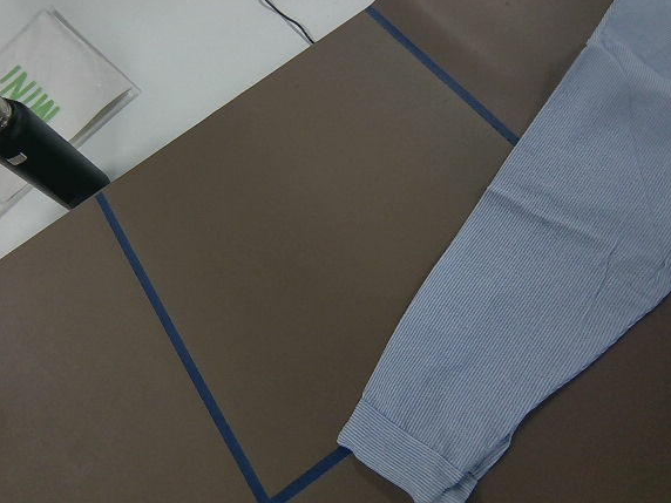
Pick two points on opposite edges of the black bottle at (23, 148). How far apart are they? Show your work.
Real size ≈ 6.7 cm
Edges: (9, 169), (43, 121)
Size in pixels = √((43 − 9)² + (169 − 121)²) = 59 px
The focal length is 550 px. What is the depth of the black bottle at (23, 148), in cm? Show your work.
Distance = focal length × real size ÷ size in pixels = 550 × 6.7 ÷ 59 = 62.5 cm
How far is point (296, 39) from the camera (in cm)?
81.6
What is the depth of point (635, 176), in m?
0.524
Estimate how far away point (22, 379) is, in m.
0.571
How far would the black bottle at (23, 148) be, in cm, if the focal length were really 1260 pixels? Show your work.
Distance = focal length × real size ÷ size in pixels = 1260 × 6.7 ÷ 59 = 143.1 cm
